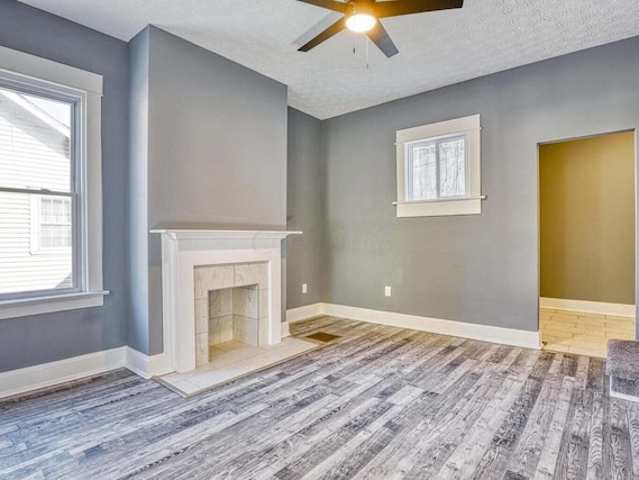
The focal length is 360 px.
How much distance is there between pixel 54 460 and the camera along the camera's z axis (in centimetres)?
185

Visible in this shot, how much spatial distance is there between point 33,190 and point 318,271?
11.0 ft

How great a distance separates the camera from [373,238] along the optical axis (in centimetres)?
475

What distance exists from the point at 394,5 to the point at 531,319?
10.2ft

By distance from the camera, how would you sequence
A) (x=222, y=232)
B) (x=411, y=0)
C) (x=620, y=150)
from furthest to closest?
(x=620, y=150) → (x=222, y=232) → (x=411, y=0)

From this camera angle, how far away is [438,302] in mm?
4172

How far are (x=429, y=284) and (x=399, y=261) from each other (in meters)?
0.48

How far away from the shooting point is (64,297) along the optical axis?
9.11 feet

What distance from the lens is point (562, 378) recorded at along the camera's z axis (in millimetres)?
2820

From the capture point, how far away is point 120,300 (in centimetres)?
312

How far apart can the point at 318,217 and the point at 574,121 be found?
10.3ft

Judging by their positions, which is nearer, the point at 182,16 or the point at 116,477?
the point at 116,477

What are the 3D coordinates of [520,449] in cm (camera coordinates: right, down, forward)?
(109, 113, 192)

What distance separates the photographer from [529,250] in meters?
3.57

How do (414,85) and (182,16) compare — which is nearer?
(182,16)

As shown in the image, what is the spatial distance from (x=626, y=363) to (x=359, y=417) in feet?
6.39

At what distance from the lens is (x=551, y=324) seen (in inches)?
177

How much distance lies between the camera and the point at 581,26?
289cm

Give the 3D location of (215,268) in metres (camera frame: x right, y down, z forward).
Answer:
(-0.95, 0.26, 3.25)

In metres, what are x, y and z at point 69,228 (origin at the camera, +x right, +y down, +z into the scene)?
(-2.02, -0.09, 2.89)

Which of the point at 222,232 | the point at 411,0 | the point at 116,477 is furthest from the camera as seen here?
the point at 222,232

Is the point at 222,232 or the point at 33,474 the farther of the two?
the point at 222,232

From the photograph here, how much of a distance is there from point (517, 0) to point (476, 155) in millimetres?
1558
